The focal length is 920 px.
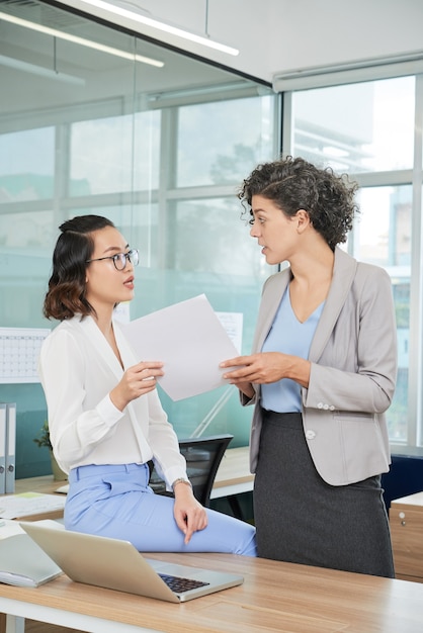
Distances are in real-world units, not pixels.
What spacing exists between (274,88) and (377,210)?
1.09m

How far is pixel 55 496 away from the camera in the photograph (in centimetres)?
364

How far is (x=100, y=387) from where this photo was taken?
94.8 inches

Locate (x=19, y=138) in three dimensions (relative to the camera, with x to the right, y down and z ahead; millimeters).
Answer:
(-882, -822, 4227)

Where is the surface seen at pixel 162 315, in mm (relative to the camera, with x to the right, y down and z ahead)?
(-114, -1, 2137)

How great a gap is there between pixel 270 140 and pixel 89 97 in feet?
6.14

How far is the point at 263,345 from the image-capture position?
2.45 meters

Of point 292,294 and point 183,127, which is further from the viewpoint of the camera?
point 183,127

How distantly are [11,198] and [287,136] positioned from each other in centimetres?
259

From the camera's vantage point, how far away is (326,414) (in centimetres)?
228

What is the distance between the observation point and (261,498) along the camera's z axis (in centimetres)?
238

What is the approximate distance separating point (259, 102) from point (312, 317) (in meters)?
3.93

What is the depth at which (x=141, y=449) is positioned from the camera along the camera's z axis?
2.42 m

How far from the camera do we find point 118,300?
2598mm

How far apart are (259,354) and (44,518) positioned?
1393 millimetres

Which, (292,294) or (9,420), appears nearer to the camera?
(292,294)

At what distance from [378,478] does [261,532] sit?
13.0 inches

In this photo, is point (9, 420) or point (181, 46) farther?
point (181, 46)

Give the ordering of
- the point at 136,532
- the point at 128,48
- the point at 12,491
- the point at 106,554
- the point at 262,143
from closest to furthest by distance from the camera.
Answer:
1. the point at 106,554
2. the point at 136,532
3. the point at 12,491
4. the point at 128,48
5. the point at 262,143

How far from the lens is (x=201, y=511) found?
7.61 ft

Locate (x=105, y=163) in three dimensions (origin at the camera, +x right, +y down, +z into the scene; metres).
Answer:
(-0.54, -0.79, 4.72)

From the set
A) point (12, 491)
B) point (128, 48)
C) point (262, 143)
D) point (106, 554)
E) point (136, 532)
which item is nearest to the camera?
point (106, 554)

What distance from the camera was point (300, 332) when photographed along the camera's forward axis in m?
2.39
